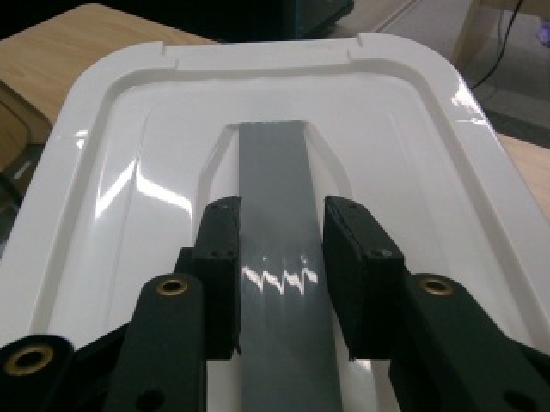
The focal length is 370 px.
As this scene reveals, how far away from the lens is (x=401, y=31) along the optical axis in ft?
6.01

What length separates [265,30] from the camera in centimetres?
142.5

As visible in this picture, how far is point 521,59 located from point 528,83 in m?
0.19

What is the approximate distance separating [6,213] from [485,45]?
6.592 ft

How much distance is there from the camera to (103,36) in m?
0.51

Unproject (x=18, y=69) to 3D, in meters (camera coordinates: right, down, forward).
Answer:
(-0.333, -0.177, 0.461)

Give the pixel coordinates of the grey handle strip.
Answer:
[275,162]

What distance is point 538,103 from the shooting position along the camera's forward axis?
1439mm

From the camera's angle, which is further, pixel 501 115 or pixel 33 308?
pixel 501 115

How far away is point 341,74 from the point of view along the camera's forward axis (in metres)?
0.16

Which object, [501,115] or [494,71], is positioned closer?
[501,115]

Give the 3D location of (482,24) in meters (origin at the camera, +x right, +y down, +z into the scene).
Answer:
(0.794, -0.698, 1.479)

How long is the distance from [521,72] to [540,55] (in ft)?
0.59

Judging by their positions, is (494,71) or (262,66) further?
(494,71)

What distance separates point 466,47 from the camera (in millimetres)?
1452

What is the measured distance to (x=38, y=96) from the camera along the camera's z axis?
1.366ft

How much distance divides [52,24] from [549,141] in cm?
146.0

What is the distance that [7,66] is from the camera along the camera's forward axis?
466mm

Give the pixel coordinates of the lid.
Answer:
[146,129]
